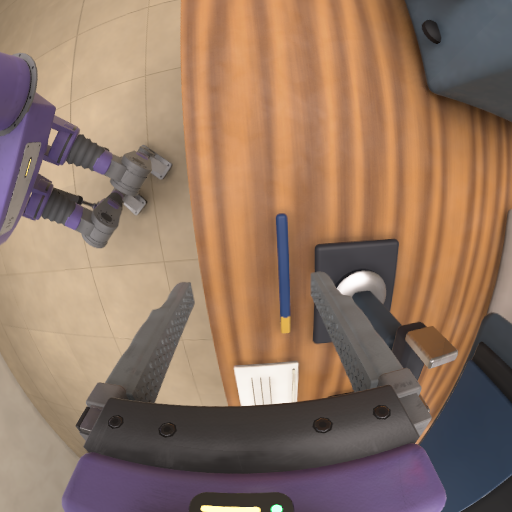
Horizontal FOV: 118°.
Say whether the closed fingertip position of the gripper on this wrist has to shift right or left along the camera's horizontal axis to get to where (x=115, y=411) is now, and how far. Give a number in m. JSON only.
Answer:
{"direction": "left", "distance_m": 0.035}

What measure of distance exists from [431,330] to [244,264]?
0.22 m

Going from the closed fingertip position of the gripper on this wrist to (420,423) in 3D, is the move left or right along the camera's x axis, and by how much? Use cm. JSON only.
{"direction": "right", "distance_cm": 5.0}

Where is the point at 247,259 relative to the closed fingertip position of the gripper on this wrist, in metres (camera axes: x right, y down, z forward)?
(-0.007, -0.018, 0.142)

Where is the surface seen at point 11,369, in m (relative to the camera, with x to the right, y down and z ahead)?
(-2.503, 1.162, 1.464)

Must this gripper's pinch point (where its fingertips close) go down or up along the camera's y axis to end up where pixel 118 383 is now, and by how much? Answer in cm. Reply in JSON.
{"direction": "down", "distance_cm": 2.4}

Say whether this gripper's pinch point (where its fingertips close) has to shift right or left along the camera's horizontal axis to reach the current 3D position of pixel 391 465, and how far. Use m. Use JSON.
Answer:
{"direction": "right", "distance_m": 0.030}

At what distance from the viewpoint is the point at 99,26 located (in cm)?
72.1

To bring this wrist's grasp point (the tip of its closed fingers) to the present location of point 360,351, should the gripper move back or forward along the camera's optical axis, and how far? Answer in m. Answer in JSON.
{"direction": "back", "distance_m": 0.082}

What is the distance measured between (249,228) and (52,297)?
5.209 feet

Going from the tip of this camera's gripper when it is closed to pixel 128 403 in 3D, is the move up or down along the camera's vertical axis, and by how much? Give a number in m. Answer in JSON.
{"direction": "down", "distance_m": 0.019}

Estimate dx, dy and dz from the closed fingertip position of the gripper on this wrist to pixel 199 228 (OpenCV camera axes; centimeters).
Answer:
(-6.5, -5.6, 12.9)

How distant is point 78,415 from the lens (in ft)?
5.20

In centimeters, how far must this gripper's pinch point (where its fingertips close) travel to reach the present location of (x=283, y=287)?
14.9

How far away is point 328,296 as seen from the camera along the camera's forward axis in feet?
0.42

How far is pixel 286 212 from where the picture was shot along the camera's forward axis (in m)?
0.29

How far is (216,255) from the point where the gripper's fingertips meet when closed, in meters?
0.15

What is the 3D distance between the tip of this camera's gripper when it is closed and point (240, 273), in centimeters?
14.8

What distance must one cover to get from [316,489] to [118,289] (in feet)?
4.47

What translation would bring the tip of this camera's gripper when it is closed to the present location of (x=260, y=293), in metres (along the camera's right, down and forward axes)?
(0.009, 0.027, 0.157)
